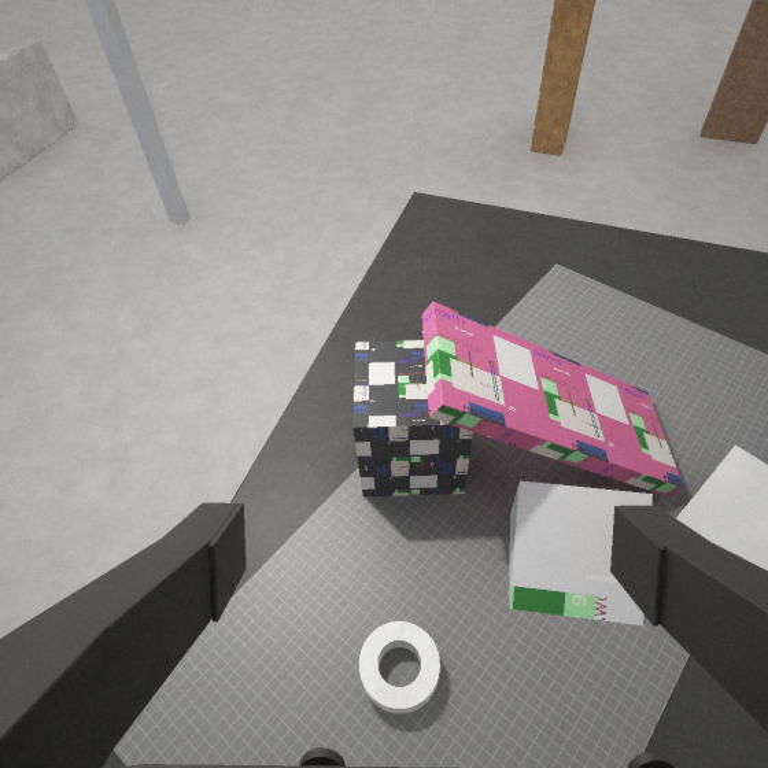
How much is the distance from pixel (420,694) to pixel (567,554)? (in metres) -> 0.155
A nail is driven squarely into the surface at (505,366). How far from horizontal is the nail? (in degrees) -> 59
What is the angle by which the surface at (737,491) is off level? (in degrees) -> 14
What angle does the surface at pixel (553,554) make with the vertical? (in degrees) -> 53
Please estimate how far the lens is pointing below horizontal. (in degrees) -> 51
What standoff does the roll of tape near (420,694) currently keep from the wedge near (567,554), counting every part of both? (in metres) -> 0.069
